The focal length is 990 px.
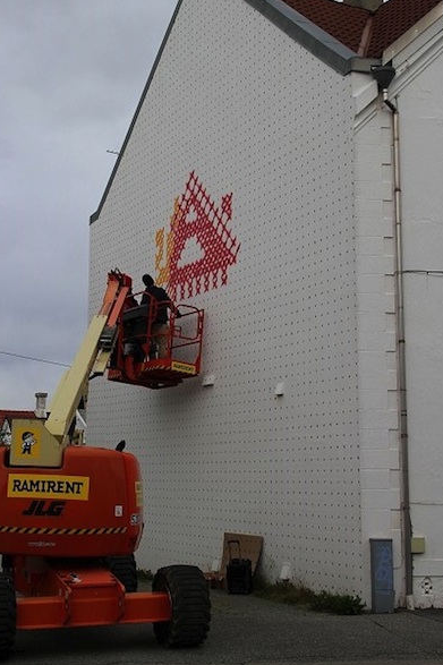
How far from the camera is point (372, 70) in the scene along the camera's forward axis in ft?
43.7

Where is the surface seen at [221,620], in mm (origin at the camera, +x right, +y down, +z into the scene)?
(-1, 3400, 11635)

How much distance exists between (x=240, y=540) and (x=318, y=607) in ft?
9.94

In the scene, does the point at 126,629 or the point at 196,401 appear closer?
the point at 126,629

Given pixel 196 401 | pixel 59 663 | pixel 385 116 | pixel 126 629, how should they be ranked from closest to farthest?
1. pixel 59 663
2. pixel 126 629
3. pixel 385 116
4. pixel 196 401

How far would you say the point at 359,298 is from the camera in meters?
12.9

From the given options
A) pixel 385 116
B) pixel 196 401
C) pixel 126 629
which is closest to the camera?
pixel 126 629

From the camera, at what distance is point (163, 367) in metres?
16.4

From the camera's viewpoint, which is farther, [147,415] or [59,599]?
[147,415]

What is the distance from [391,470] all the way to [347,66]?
5450mm

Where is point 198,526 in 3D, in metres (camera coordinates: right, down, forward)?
(-0.39, 3.35, 17.00)

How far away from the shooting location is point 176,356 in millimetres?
17636

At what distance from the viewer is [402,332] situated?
1294 centimetres

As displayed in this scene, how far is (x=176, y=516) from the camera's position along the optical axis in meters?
17.9

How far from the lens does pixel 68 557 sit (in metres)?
9.93

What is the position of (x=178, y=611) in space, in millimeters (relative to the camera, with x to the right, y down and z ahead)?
(-415, 2681, 9457)

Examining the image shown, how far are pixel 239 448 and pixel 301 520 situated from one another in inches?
87.8

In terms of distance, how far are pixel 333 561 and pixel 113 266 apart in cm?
1041

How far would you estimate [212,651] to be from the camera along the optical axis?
957 cm

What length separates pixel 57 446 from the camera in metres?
9.70

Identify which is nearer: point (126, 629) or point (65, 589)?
point (65, 589)

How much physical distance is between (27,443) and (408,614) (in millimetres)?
5358

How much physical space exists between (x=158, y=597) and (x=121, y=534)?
72cm
